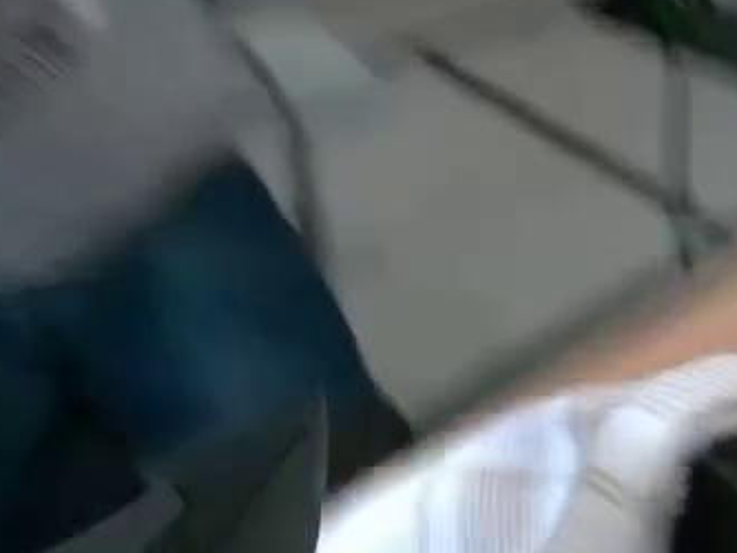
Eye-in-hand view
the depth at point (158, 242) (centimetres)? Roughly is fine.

66 centimetres

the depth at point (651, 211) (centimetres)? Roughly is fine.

178 centimetres

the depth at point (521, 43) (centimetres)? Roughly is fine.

262 centimetres

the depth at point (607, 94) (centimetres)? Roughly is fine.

227 centimetres

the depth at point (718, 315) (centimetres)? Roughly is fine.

33 centimetres

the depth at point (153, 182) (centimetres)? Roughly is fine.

67 centimetres

